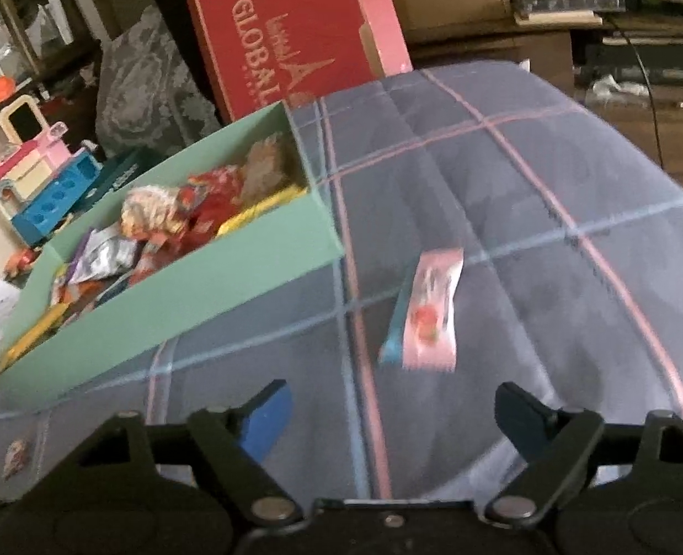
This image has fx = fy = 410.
**Figure out whether the surface at (467, 487) or the surface at (316, 231) is nearer the camera.**
The surface at (467, 487) is closest.

**Give me the range from the camera to the surface at (303, 352).**
About 24.6 centimeters from the camera.

**If I'm looking through this camera, how far away is the surface at (331, 62)?**
I'd estimate 59.1 centimeters.

**Tell me the distance from the viewpoint to the surface at (390, 463).**
17.9 centimeters or so.

